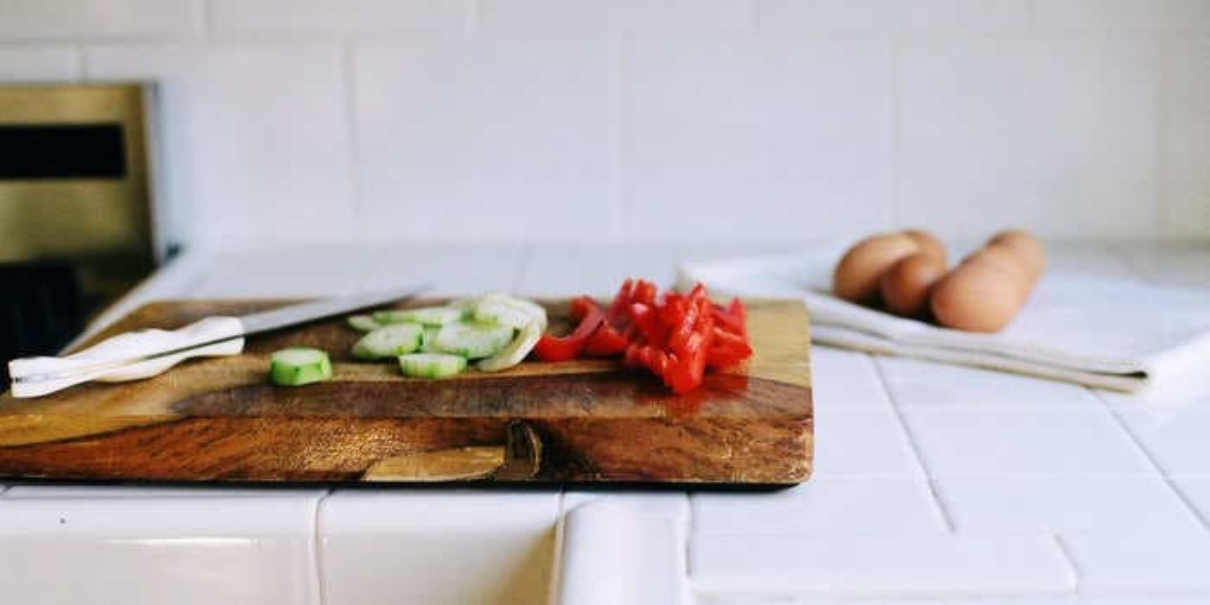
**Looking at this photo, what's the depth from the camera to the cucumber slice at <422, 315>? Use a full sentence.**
Along the camera's viewing axis, the cucumber slice at <422, 315> is 107.4 centimeters out.

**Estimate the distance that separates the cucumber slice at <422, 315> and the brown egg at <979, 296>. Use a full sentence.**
The direct distance between the cucumber slice at <422, 315> and the brown egg at <979, 296> works out to 26.9 centimeters.

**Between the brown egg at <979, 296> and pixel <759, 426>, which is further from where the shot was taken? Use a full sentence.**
As for pixel <759, 426> and the brown egg at <979, 296>, the farther away is the brown egg at <979, 296>.

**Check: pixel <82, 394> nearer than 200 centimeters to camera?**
Yes

